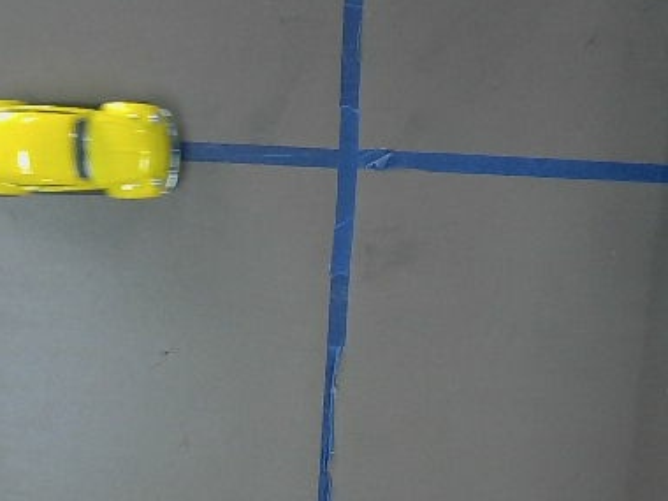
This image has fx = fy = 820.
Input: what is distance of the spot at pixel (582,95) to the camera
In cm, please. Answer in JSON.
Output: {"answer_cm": 43.6}
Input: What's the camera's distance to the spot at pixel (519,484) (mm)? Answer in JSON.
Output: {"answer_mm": 462}
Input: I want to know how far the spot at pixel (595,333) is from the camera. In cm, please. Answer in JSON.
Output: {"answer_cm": 45.2}
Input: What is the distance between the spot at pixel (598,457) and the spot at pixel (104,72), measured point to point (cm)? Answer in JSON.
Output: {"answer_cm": 34.4}
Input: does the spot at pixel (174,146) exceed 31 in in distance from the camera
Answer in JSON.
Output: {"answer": false}
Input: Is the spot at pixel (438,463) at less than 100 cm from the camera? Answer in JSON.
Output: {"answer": true}
